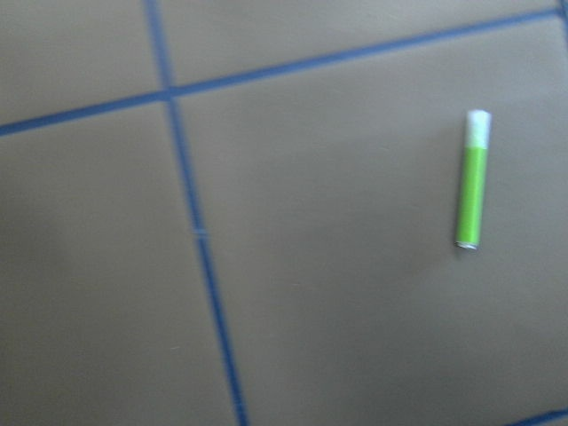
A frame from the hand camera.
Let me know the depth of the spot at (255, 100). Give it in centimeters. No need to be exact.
Approximately 39 cm.

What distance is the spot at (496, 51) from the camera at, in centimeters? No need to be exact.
Approximately 41 cm.

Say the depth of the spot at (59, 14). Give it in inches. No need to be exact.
Approximately 15 in.

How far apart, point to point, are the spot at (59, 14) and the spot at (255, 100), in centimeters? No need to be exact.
Approximately 20 cm.

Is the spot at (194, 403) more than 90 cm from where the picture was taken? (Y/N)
N.

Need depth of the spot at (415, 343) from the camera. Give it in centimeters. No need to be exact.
Approximately 40 cm.

